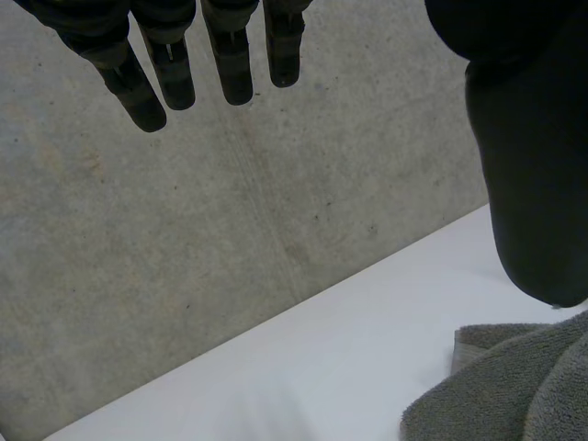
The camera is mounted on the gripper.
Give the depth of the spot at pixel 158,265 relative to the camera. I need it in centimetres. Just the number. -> 67.1
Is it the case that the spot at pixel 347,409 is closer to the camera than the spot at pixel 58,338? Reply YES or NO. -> YES.
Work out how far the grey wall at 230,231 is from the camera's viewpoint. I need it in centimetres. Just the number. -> 70.7
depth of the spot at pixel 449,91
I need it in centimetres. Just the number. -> 83.4
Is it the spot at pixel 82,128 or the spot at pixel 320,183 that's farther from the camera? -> spot at pixel 320,183
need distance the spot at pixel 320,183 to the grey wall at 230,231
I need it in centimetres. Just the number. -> 21.1
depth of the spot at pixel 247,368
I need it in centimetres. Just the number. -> 60.9
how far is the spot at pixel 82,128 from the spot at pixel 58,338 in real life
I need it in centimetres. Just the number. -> 37.0
